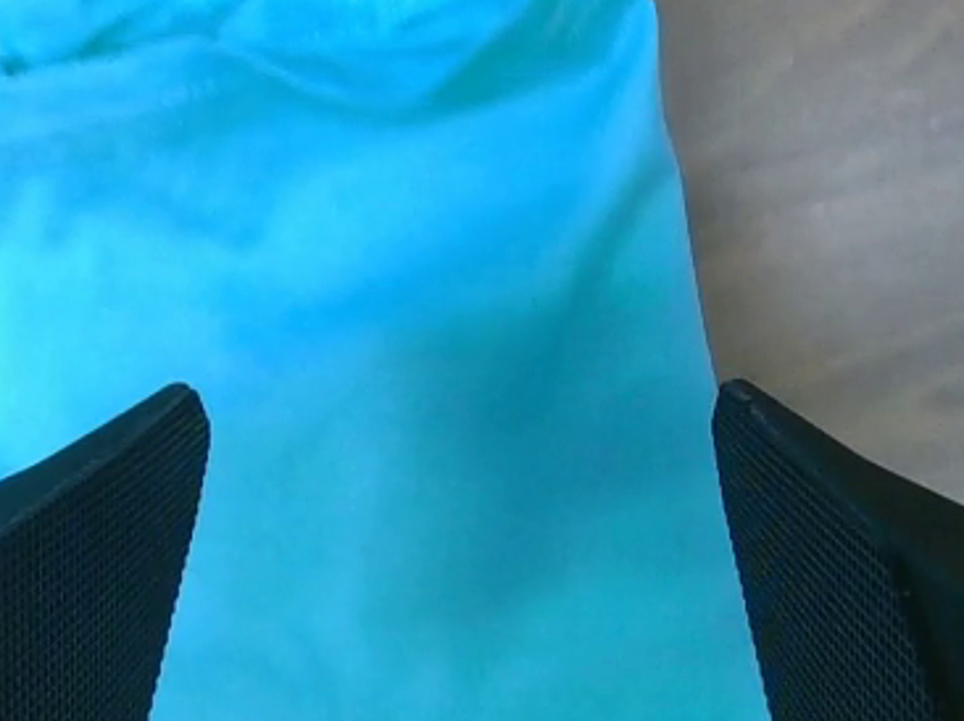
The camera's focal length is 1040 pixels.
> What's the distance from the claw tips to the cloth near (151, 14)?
114 mm
